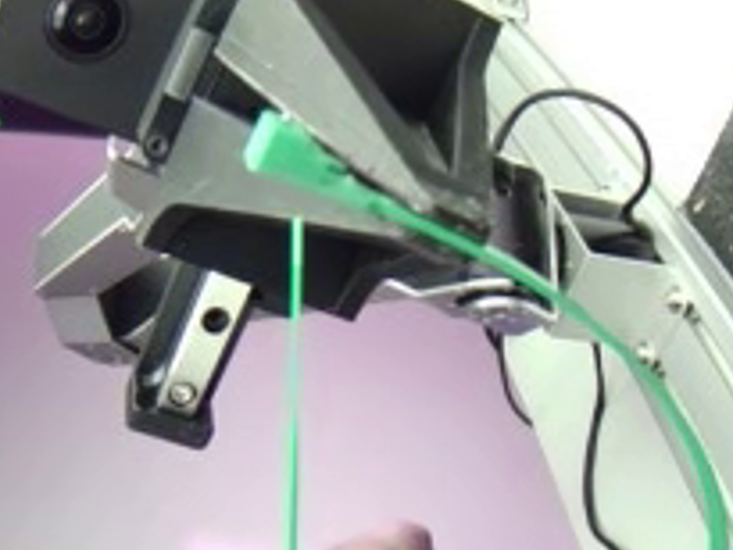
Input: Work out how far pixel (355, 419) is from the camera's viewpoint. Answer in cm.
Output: approx. 178.1 cm
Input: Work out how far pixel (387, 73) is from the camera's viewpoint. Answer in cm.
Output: approx. 15.3 cm
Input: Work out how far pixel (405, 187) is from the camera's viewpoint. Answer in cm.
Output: approx. 9.3 cm
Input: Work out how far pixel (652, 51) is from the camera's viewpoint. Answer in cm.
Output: approx. 51.1 cm
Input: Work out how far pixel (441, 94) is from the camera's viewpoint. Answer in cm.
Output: approx. 15.3 cm
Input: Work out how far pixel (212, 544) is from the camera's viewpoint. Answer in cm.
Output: approx. 142.0 cm
